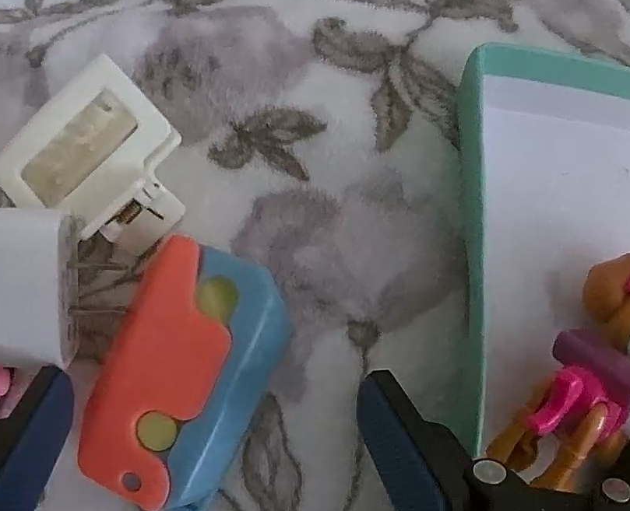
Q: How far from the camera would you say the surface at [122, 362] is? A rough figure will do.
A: 11 centimetres
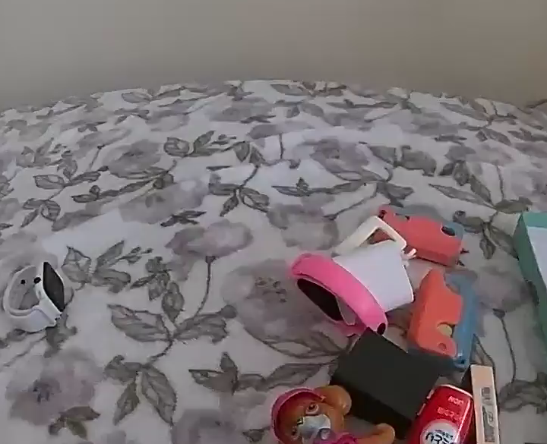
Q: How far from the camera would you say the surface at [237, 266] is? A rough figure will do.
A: 35 centimetres
